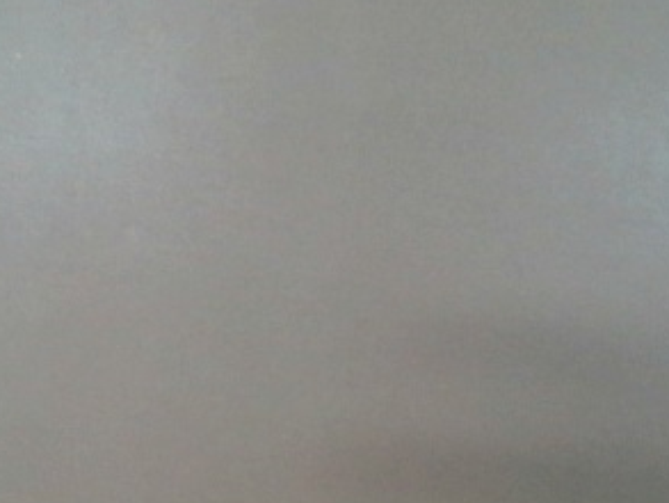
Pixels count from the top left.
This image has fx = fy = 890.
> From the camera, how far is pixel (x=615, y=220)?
0.61 m
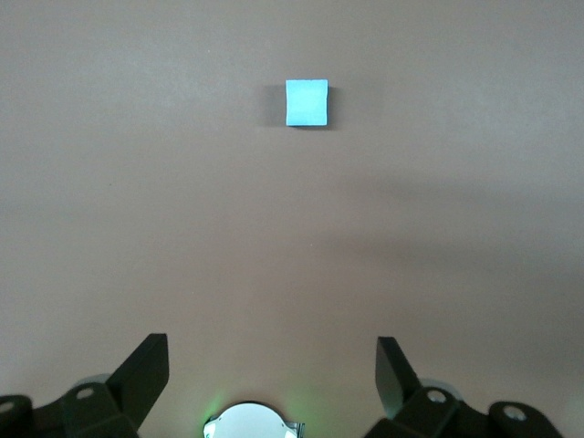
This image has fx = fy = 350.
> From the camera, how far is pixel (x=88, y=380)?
0.68 m
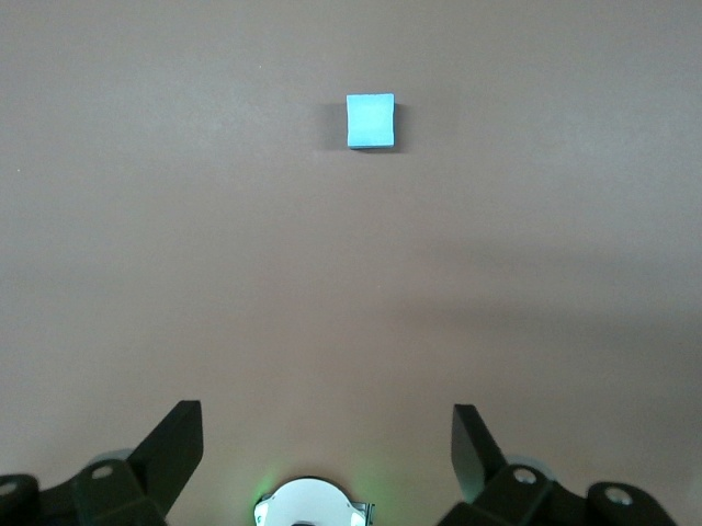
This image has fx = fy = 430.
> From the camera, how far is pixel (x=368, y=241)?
0.62 m
